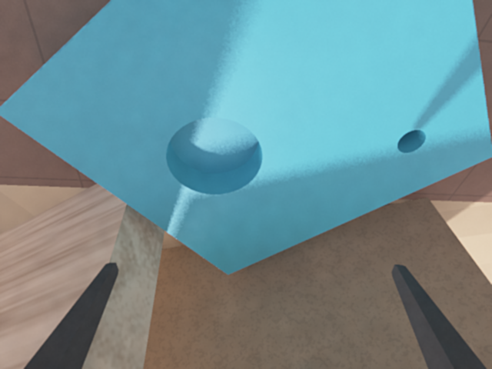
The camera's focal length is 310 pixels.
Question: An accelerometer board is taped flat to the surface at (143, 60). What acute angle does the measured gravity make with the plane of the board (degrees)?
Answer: 90

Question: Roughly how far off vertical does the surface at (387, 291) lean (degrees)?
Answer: 0

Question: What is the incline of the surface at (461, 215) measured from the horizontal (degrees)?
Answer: 0

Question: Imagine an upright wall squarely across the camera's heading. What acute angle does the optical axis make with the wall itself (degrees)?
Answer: 42

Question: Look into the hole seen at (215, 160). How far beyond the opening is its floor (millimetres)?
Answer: 15

